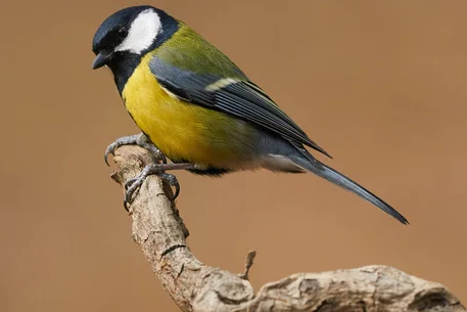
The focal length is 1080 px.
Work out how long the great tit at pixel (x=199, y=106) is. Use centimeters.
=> 12.8
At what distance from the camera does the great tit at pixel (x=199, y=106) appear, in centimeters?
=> 38.0
